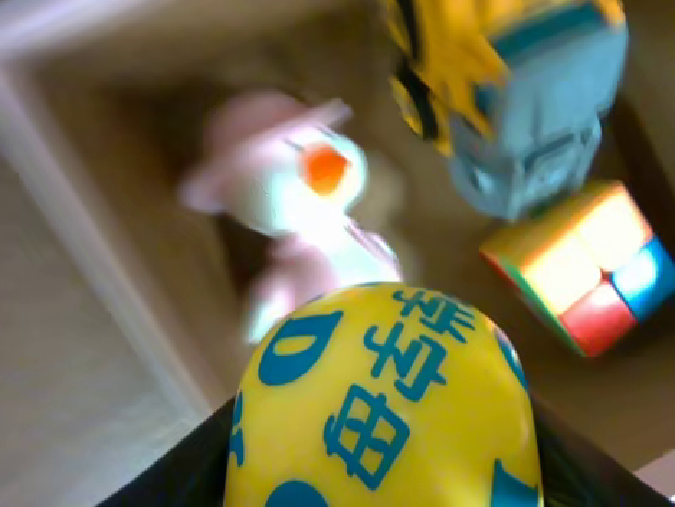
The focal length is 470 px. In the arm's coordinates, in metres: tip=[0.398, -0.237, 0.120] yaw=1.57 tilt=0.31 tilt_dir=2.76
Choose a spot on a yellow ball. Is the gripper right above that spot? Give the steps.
Yellow ball: pixel (384, 421)
Spot straight below the gripper: (355, 277)
Offset right in the picture ≈ -0.003 m
Offset up in the picture ≈ 0.013 m (as if seen from straight overhead; perspective puts the point's pixel below the landing spot)
Picture right, in the arm's axes = (cos(yaw), sin(yaw)) = (cos(1.57), sin(1.57)) = (0.001, 1.000)
Picture up, in the arm's axes = (-sin(yaw), cos(yaw)) = (-1.000, 0.001)
Move = offset right × picture right + offset up × picture up = -0.003 × (0.001, 1.000) + 0.013 × (-1.000, 0.001) = (-0.013, -0.003) m
Target = tip + move = (0.398, -0.237) + (-0.013, -0.003) = (0.385, -0.240) m
Distance to move = √((-0.013)² + (-0.003)²) = 0.013 m
Lined up (within 0.02 m)? 0.013 < 0.02, so yes
